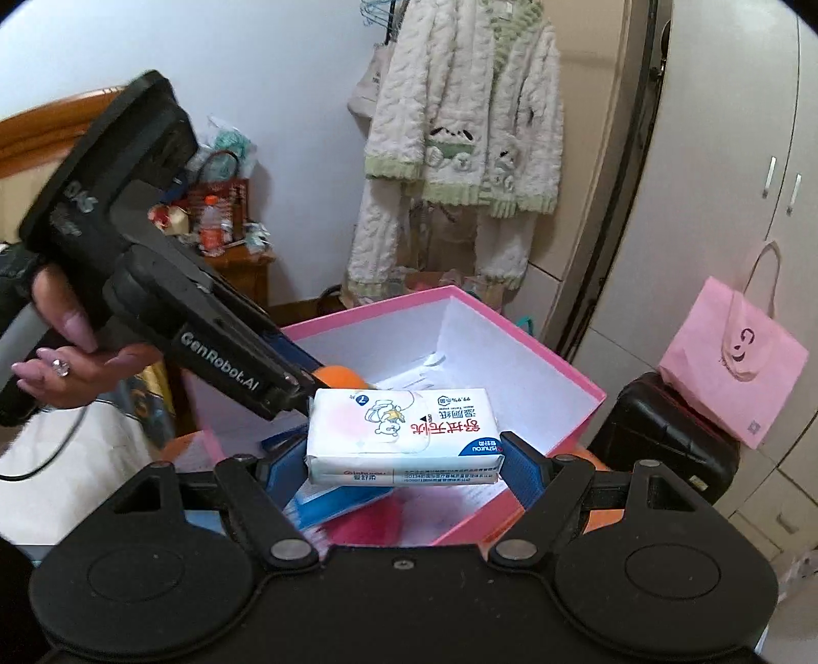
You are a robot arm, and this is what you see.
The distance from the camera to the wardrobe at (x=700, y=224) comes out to 64 centimetres.
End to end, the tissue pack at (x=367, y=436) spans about 7 centimetres.
